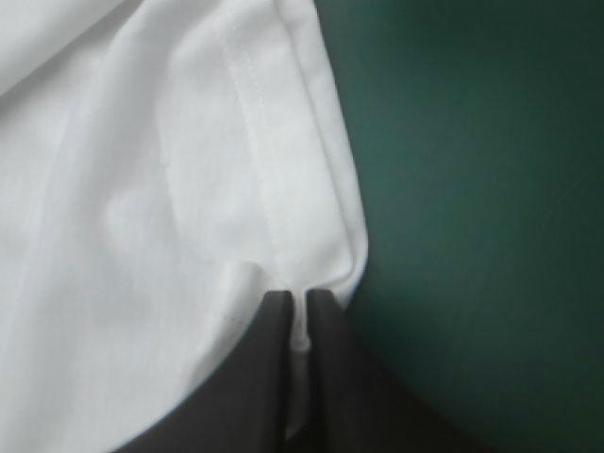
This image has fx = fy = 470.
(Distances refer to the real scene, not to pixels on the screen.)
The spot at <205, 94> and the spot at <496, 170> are 8.5 centimeters apart.
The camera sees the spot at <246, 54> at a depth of 14.0 centimeters.
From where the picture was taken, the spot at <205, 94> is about 14.1 centimeters away.
